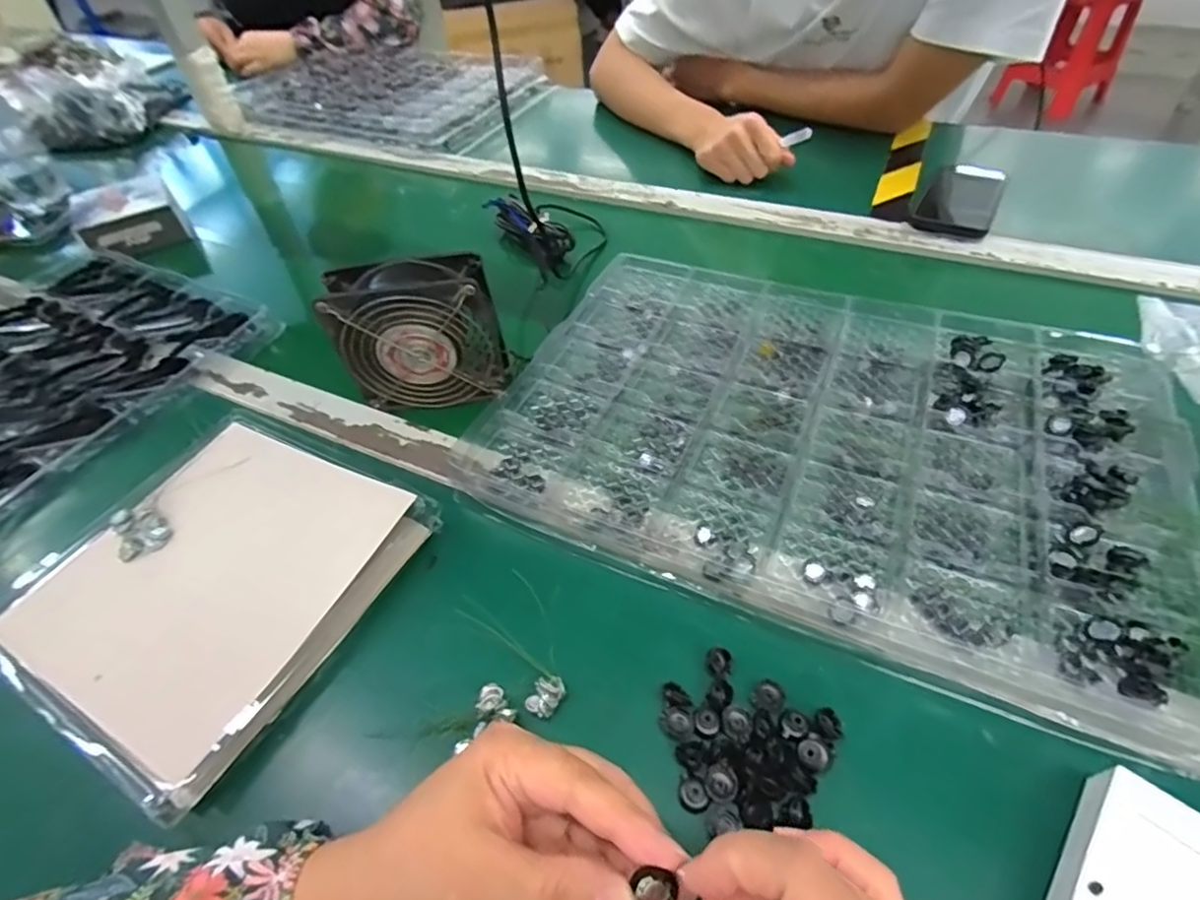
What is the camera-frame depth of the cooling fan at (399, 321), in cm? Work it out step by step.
Opposite edges: (320, 323), (499, 323)
Physical size across the line of sight: about 14.1 cm
Size in the image = 499 - 320 = 179 px
Focal length: about 580 px
Distance = focal length * physical size / size in the image = 580 * 14.1 / 179 = 45.7 cm
